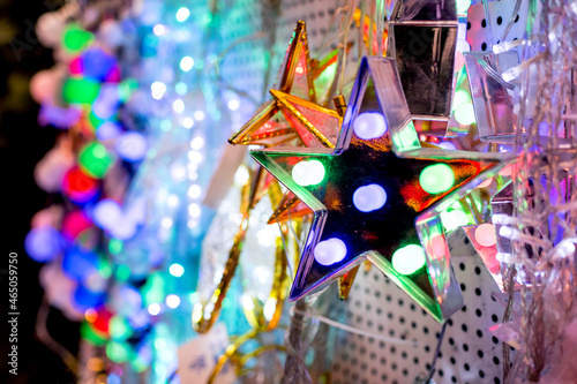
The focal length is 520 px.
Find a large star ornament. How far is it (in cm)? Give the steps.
Position in the image: (380, 195)
Opposite edges: (361, 61), (437, 320)
Span in pixels = sqrt((437 - 361)**2 + (320 - 61)**2) = 270 px
Real span ~ 15.5 cm
Depth = focal length * real span / span in pixels = 520 * 15.5 / 270 = 29.9 cm
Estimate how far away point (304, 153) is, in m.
0.31
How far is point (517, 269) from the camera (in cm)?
29.2
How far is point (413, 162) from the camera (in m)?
0.30
